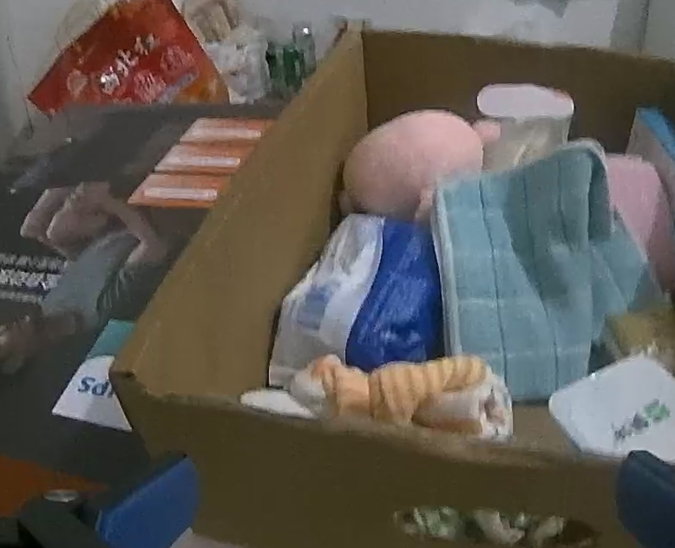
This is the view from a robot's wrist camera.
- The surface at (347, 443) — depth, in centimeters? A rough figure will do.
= 22
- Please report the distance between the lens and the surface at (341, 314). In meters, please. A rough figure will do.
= 0.34
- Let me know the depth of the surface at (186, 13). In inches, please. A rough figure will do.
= 69
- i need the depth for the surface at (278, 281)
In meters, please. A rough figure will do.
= 0.37
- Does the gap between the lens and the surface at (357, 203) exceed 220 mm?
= yes
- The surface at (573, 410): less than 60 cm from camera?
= yes
